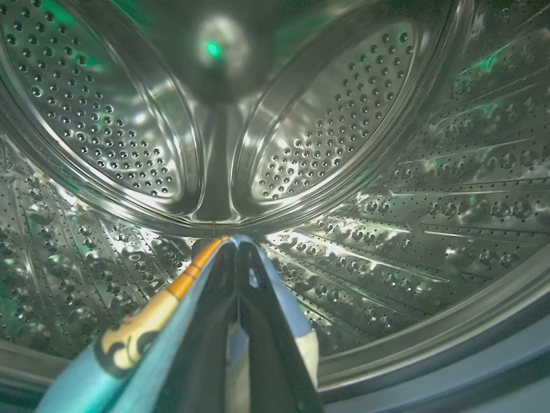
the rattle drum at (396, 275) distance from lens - rattle drum not visible
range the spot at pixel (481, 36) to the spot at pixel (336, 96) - 149 mm
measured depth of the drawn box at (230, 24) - not in the image
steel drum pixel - (107, 143)
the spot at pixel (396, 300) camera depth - 295 mm
